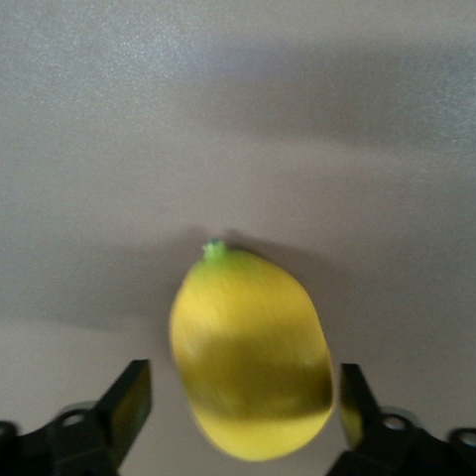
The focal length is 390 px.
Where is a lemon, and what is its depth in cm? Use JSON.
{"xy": [250, 351], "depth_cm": 14.1}
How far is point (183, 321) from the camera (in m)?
0.154
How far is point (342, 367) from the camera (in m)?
0.149
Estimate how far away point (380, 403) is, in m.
0.216
